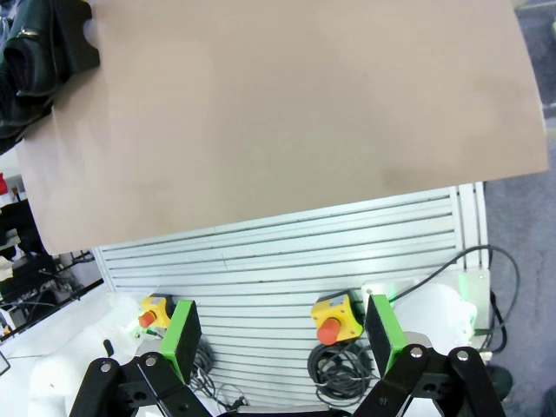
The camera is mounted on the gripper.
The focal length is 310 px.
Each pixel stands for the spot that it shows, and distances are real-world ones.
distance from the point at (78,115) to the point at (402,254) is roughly 27.8 inches
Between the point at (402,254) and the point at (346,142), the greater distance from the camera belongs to the point at (402,254).
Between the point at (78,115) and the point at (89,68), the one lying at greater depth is the point at (78,115).
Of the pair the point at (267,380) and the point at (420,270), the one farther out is the point at (267,380).
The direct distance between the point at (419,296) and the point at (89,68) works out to 28.8 inches.
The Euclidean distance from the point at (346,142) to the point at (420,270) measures 11.6 inches.
